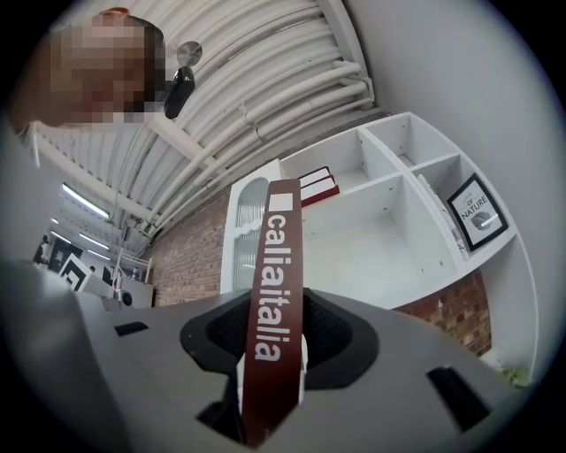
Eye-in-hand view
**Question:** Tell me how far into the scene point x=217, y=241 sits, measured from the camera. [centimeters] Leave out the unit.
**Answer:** 111.4

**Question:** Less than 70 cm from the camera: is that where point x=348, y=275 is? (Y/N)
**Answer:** Y.

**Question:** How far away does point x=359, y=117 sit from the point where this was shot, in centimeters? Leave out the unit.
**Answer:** 94.7

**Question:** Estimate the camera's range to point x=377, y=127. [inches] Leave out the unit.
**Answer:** 17.4

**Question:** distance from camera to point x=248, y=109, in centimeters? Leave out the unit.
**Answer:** 106.5

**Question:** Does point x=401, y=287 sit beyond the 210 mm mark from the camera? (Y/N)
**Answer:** Y.

